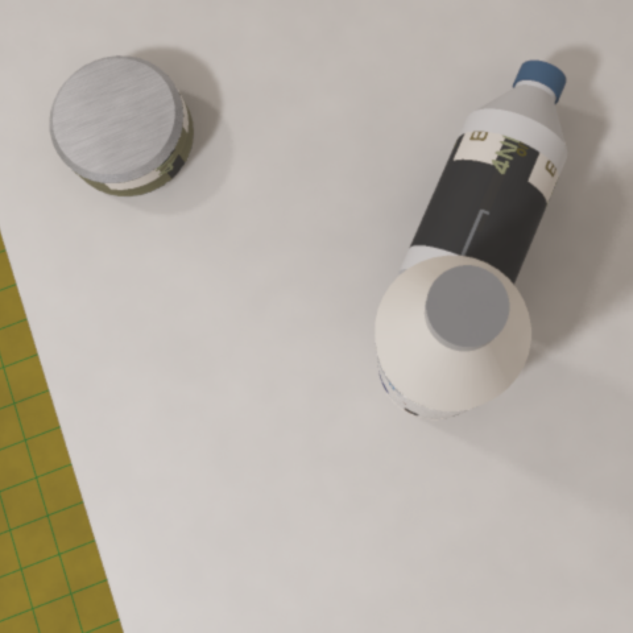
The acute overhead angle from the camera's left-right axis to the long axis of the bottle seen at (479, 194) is 66°.
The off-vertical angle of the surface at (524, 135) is 84°.
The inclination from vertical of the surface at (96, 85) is 90°.
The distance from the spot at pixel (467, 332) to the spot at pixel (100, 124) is 309 mm.
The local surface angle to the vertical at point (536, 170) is 57°.
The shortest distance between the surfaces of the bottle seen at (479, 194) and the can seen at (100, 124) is 160 mm.
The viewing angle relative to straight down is 11°.
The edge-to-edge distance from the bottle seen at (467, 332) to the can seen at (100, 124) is 173 mm.
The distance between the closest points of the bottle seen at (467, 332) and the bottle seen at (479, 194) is 4 mm.
